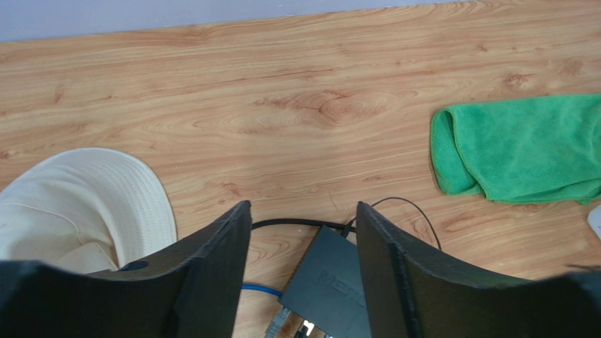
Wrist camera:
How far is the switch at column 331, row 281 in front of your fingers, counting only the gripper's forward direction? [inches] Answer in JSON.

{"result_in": 1.7}

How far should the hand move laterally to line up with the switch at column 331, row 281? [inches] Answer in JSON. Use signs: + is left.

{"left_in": -1.2}

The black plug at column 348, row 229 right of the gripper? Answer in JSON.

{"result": true}

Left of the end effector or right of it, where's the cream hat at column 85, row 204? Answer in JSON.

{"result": "left"}

